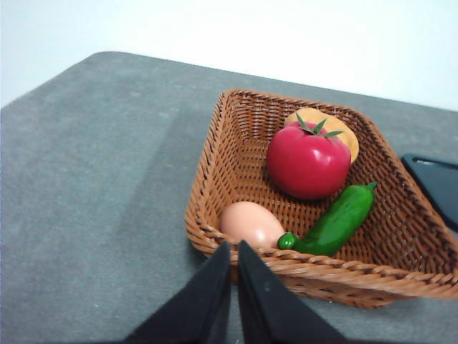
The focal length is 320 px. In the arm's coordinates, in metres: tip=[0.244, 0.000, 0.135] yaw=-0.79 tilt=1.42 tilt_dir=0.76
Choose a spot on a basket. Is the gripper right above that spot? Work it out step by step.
Basket: at (215, 150)
Spot straight below the gripper: below the image
Gap right in the image: about -0.011 m
Gap up in the image: about 0.165 m
Image right, in the arm's axes = (cos(yaw), sin(yaw)) = (cos(-0.79), sin(-0.79)) = (0.704, -0.710)
Image up, in the arm's axes = (-sin(yaw), cos(yaw)) = (0.710, 0.704)
Move = gap right * image right + gap up * image up = -0.011 * (0.704, -0.710) + 0.165 * (0.710, 0.704) = (0.109, 0.124) m
Target = tip + move = (0.244, 0.000) + (0.109, 0.124) = (0.353, 0.124) m
Length of the move = sqrt(0.109^2 + 0.124^2) = 0.165 m
Lined up (within 0.02 m)? 0.165 >= 0.02, so no
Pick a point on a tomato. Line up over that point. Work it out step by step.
Tomato: at (308, 161)
Spot straight below the gripper: below the image
Gap right in the image: about 0.075 m
Gap up in the image: about 0.175 m
Image right, in the arm's axes = (cos(yaw), sin(yaw)) = (cos(-0.79), sin(-0.79)) = (0.704, -0.710)
Image up, in the arm's axes = (-sin(yaw), cos(yaw)) = (0.710, 0.704)
Move = gap right * image right + gap up * image up = 0.075 * (0.704, -0.710) + 0.175 * (0.710, 0.704) = (0.177, 0.070) m
Target = tip + move = (0.244, 0.000) + (0.177, 0.070) = (0.421, 0.070) m
Length of the move = sqrt(0.177^2 + 0.070^2) = 0.190 m
Lined up before moving (within 0.02 m)? 0.190 >= 0.02, so no
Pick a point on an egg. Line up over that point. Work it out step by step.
Egg: at (250, 223)
Spot straight below the gripper: below the image
Gap right in the image: about 0.021 m
Gap up in the image: about 0.100 m
Image right, in the arm's axes = (cos(yaw), sin(yaw)) = (cos(-0.79), sin(-0.79)) = (0.704, -0.710)
Image up, in the arm's axes = (-sin(yaw), cos(yaw)) = (0.710, 0.704)
Move = gap right * image right + gap up * image up = 0.021 * (0.704, -0.710) + 0.100 * (0.710, 0.704) = (0.086, 0.055) m
Target = tip + move = (0.244, 0.000) + (0.086, 0.055) = (0.330, 0.055) m
Length of the move = sqrt(0.086^2 + 0.055^2) = 0.102 m
Lined up before moving (within 0.02 m)? 0.102 >= 0.02, so no
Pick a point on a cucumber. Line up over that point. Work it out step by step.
Cucumber: at (336, 221)
Spot straight below the gripper: below the image
Gap right in the image: about 0.097 m
Gap up in the image: about 0.126 m
Image right, in the arm's axes = (cos(yaw), sin(yaw)) = (cos(-0.79), sin(-0.79)) = (0.704, -0.710)
Image up, in the arm's axes = (-sin(yaw), cos(yaw)) = (0.710, 0.704)
Move = gap right * image right + gap up * image up = 0.097 * (0.704, -0.710) + 0.126 * (0.710, 0.704) = (0.158, 0.020) m
Target = tip + move = (0.244, 0.000) + (0.158, 0.020) = (0.402, 0.020) m
Length of the move = sqrt(0.158^2 + 0.020^2) = 0.159 m
Lined up before moving (within 0.02 m)? 0.159 >= 0.02, so no
